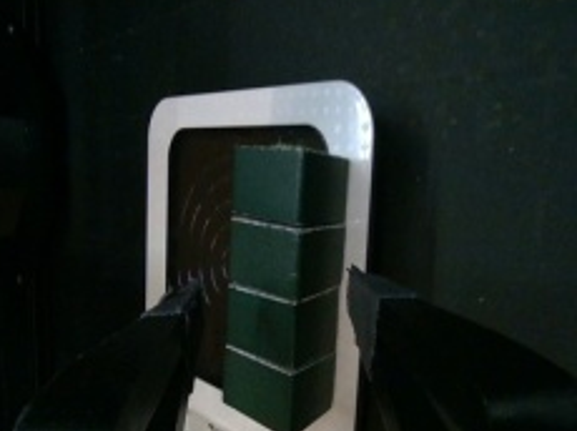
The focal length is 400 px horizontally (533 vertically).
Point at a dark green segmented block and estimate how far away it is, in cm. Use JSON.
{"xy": [287, 402], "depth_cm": 15.9}
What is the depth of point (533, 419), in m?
0.071
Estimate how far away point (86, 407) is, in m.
0.075
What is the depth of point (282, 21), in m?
0.230
